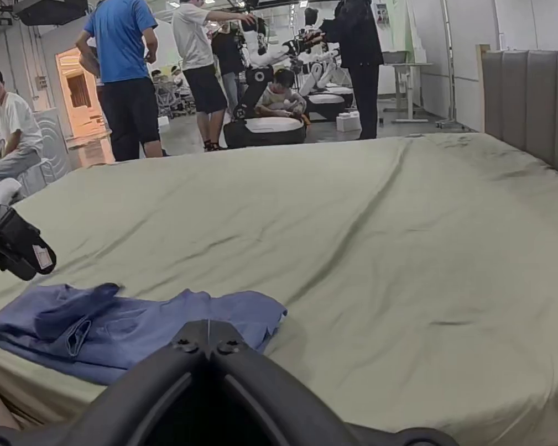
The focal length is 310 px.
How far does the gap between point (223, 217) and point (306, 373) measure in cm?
44.5

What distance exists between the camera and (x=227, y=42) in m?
2.44

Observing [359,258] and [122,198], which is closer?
[359,258]

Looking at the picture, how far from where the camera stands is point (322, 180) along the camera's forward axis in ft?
2.82

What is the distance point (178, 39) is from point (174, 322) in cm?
283.4

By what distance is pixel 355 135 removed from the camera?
10.823 feet

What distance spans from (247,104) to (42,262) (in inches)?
104.28

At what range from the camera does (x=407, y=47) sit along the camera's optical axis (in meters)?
3.37

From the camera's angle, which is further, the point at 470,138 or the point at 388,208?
the point at 470,138

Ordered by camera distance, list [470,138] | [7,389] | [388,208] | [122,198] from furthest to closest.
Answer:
[470,138] → [122,198] → [388,208] → [7,389]

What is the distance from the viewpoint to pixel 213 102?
2.66 m

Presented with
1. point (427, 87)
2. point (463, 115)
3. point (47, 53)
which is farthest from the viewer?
point (47, 53)

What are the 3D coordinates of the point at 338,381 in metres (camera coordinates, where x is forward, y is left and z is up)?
(0.312, -0.069, -0.168)

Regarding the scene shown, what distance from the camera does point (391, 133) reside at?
329.1 centimetres

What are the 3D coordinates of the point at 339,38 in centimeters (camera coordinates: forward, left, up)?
(227.0, -56.1, 146.4)

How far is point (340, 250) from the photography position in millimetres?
543

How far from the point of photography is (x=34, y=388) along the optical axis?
0.960 ft

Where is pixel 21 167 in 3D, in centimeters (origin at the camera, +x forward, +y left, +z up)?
(172.2, 184.2, 37.8)

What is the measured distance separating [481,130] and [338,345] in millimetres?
3236

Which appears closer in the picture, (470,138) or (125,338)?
(125,338)

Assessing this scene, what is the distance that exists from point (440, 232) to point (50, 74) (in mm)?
8955

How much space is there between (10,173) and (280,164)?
205.5 centimetres

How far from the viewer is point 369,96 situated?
100.26 inches
